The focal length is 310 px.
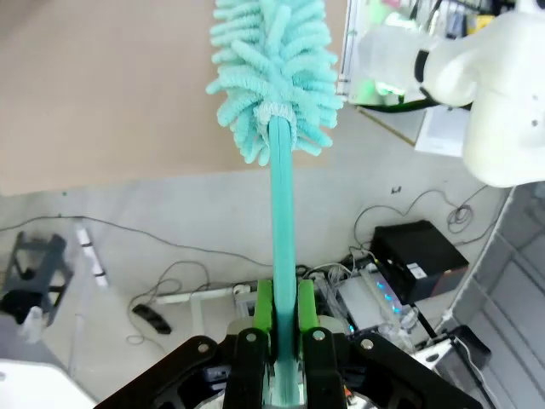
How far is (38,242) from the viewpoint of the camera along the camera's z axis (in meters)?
1.38

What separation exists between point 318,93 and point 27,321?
155.0cm

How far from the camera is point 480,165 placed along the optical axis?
33.2 centimetres

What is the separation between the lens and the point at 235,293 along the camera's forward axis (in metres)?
1.88

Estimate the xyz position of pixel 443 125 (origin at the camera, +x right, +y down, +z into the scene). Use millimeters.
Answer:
(617, -314, 1011)

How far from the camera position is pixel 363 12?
518 millimetres

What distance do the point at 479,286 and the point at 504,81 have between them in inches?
127.31

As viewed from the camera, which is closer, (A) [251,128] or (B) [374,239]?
(A) [251,128]

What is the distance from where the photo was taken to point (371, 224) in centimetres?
190.0

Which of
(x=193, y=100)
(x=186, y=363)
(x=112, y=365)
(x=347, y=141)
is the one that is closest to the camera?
(x=186, y=363)

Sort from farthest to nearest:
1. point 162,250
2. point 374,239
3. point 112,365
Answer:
1. point 112,365
2. point 374,239
3. point 162,250

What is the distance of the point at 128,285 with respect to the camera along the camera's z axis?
171.2 cm

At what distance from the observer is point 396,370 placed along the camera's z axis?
0.271 ft

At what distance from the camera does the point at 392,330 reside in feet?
5.71

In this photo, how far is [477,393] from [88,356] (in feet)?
9.32

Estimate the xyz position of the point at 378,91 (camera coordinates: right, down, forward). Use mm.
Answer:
(219, -258, 616)

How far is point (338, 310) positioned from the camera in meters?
1.82

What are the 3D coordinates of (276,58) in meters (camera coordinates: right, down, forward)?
(-0.001, -0.071, 0.134)

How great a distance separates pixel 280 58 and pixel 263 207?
59.25 inches

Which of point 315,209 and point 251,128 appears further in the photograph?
point 315,209

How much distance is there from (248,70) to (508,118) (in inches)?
13.29

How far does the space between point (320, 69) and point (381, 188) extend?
1.73 metres

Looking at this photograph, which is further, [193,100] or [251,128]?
[193,100]
